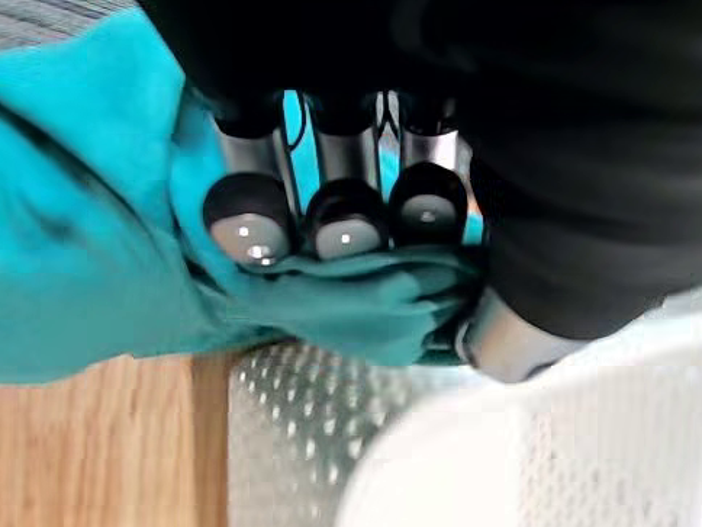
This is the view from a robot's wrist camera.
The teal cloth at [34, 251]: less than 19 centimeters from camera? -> Yep.
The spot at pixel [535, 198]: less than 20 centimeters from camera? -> Yep.
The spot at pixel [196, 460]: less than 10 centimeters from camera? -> Nope.
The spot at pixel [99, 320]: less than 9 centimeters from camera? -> Nope.
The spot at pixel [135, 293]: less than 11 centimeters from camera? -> Nope.
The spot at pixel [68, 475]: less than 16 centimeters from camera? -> Nope.
